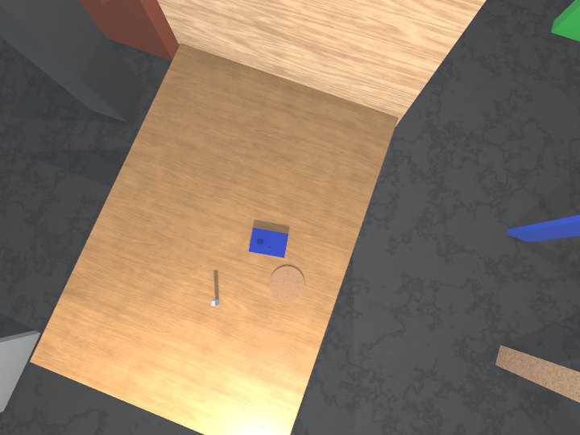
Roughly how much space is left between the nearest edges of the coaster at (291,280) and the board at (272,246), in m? 0.025 m
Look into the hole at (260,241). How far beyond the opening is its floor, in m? 0.009 m
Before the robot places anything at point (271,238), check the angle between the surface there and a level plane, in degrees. 0 degrees
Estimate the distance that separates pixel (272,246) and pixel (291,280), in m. 0.118 m
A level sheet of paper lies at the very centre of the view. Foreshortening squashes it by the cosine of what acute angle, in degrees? 9 degrees
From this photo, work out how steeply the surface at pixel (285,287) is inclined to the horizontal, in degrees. 0 degrees
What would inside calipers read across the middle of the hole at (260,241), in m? 0.020 m
